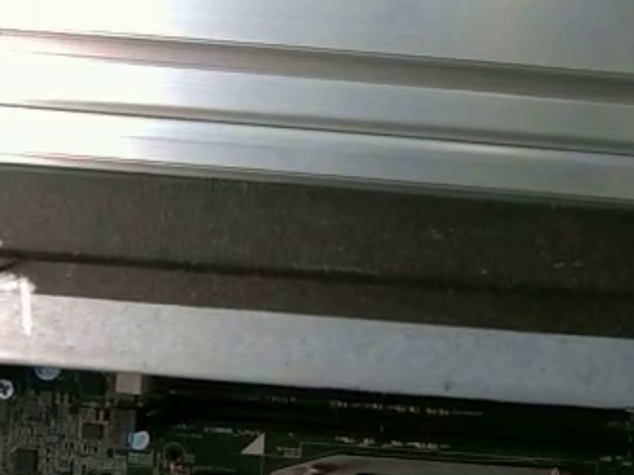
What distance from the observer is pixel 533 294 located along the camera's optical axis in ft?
0.22

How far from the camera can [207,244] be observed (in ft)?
0.23

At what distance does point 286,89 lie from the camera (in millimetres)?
249

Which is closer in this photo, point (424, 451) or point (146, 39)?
point (424, 451)

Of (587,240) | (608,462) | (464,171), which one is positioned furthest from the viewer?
(464,171)

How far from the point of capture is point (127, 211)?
70mm

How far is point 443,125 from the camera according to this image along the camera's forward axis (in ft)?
0.80

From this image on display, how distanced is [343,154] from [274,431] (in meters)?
0.09

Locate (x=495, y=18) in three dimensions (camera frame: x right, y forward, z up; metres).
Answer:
(0.057, 0.240, 0.071)

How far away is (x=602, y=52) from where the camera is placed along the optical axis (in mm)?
236

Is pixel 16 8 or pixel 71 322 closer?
pixel 71 322

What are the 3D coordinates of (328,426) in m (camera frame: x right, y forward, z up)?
(0.004, 0.217, -0.054)

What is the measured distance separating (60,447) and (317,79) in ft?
0.45

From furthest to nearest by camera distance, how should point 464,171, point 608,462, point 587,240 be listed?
point 464,171, point 608,462, point 587,240

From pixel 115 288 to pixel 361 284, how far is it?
2.3 centimetres

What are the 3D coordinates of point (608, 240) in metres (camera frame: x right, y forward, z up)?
(0.026, 0.066, 0.000)

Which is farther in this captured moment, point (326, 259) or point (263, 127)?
point (263, 127)

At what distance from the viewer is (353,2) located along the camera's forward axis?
247 mm

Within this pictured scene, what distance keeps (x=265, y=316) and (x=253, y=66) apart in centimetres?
19.2

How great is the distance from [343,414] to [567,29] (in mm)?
140

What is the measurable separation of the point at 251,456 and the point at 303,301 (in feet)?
0.53

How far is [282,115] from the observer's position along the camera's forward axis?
249mm

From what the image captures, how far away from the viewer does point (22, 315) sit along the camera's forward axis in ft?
0.24
